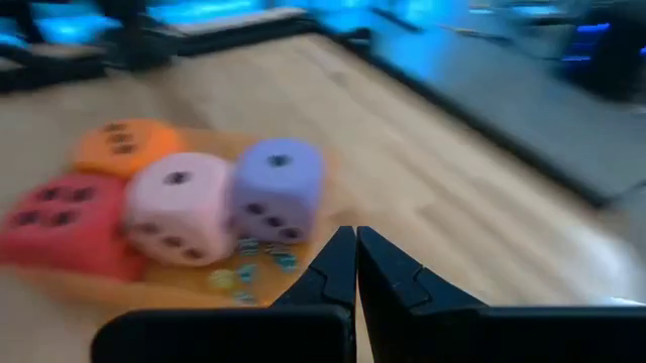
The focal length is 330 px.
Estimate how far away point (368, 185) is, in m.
0.406
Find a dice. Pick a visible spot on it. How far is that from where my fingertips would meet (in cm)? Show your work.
Where the fingertips would meet: pixel (361, 235), depth: about 10.9 cm
Dice: pixel (281, 165), depth: about 31.6 cm
Forward = object depth - fingertip depth = 31.6 - 10.9 = 20.7 cm
Right of the fingertips: about -5.8 cm
Down from the fingertips: about -3.3 cm
Distance = sqrt(forward^2 + right^2 + down^2) = sqrt(20.7^2 + (-5.8)^2 + (-3.3)^2) = 21.7 cm
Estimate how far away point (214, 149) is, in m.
0.437
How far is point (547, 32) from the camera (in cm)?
307.6
